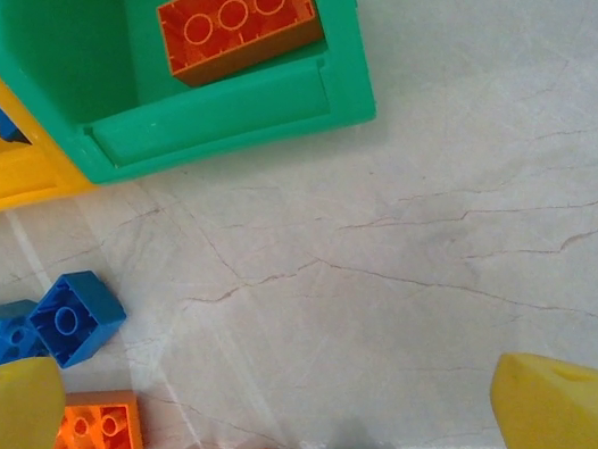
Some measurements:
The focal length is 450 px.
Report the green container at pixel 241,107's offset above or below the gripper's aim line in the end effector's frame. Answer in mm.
up: 35
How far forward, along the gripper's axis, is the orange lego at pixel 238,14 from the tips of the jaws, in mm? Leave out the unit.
130
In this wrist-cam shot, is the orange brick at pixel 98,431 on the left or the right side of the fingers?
left
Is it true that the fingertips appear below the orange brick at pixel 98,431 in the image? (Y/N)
N.
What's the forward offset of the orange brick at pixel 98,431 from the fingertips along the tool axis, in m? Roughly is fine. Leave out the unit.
0.07
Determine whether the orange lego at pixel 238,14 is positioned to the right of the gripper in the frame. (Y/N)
N.
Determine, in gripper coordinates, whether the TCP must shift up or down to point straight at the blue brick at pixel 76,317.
down
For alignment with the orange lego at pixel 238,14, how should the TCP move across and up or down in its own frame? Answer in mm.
left: 15, up: 64
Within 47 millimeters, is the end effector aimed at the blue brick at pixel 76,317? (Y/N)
N.
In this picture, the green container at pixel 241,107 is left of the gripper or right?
left
